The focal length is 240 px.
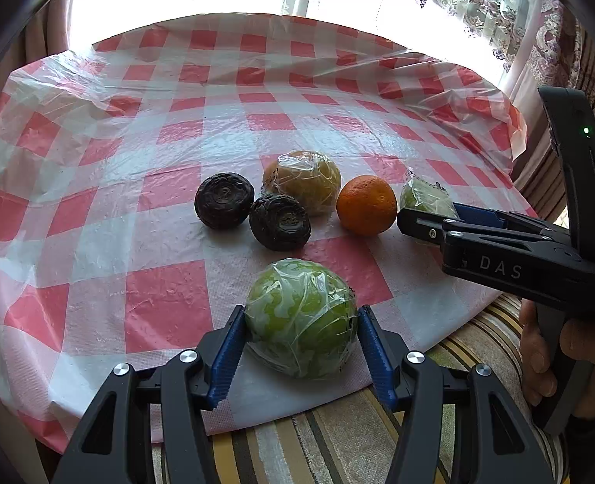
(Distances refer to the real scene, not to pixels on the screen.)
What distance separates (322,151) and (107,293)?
238mm

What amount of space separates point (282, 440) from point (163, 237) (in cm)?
14.7

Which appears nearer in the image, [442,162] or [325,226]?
[325,226]

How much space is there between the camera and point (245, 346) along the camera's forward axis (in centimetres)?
11.6

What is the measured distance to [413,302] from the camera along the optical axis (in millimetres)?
146

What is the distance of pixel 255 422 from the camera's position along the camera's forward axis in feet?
0.301

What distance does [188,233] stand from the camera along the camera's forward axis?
0.513 ft

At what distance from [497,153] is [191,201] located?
54.5 centimetres

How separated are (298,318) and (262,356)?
0.029m

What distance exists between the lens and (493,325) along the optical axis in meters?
0.140

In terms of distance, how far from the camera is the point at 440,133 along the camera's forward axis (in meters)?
0.402

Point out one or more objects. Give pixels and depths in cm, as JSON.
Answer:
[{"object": "small wrapped green fruit", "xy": [302, 316], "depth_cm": 9.4}, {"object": "striped cushion", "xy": [322, 452], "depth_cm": 8.3}, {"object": "red-and-white checked tablecloth", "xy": [166, 304], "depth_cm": 12.3}]

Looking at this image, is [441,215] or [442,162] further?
[442,162]

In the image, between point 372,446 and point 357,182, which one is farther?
point 357,182

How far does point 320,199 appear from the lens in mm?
171

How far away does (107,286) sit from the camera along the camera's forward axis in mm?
120

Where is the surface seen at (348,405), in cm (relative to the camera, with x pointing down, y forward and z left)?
(8.5, 10.2, -2.7)

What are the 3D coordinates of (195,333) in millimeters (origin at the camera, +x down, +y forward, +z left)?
(50, 116, 56)
